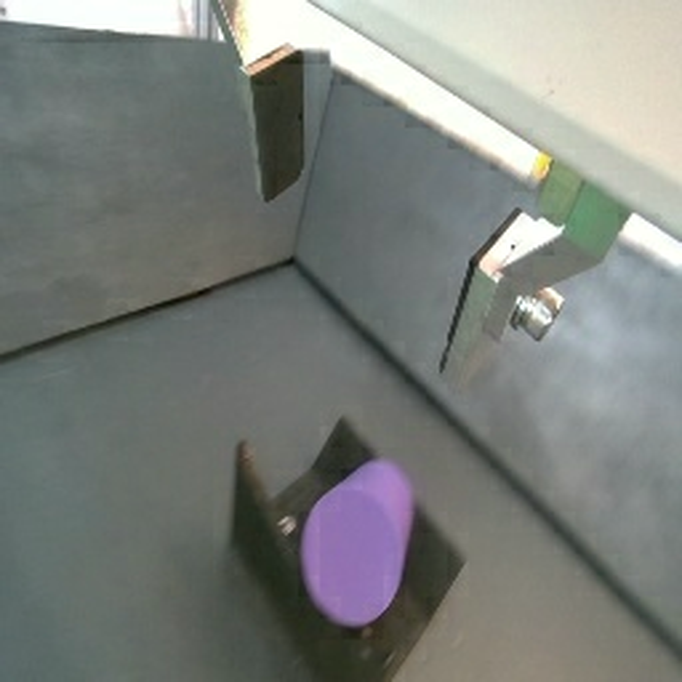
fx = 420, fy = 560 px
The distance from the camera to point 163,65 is 0.43m.
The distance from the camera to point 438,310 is 0.44m.
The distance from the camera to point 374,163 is 0.52m.
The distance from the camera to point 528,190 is 0.44m.
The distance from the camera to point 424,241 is 0.47m.
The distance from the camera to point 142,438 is 0.33m.
